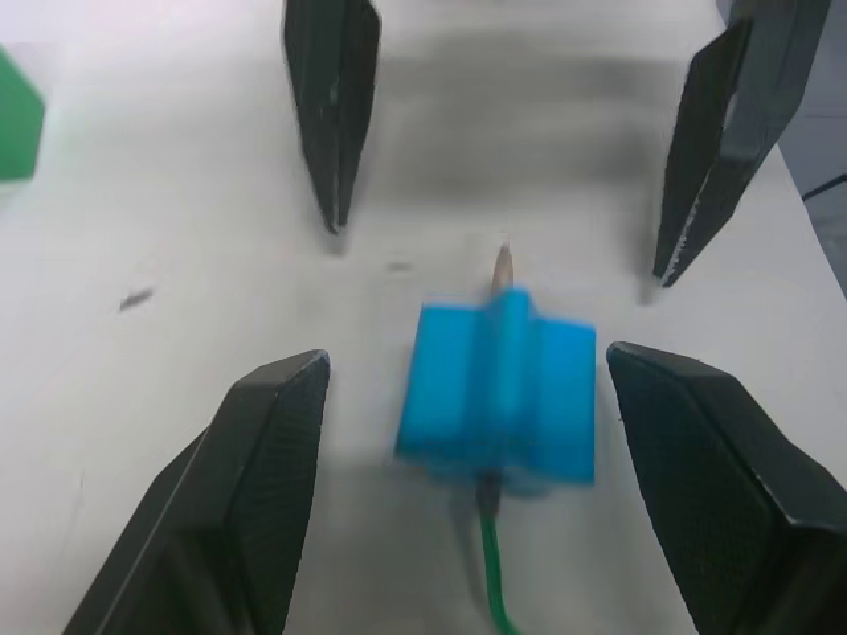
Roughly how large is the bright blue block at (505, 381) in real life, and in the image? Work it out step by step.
Physical size ≈ 3.2 cm
Edge pixels: (410, 375), (594, 388)
Apparent size = √((594 - 410)² + (388 - 375)²) = 184 px
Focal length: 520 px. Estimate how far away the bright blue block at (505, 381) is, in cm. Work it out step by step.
Distance from the camera = focal length × physical size / apparent size = 520 × 3.2 / 184 = 9.0 cm
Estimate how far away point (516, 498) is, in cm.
9.8
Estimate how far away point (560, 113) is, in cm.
14.4
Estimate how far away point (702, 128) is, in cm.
10.3
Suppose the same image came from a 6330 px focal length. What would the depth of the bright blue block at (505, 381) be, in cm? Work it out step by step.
Distance from the camera = focal length × physical size / apparent size = 6330 × 3.2 / 184 = 110.1 cm
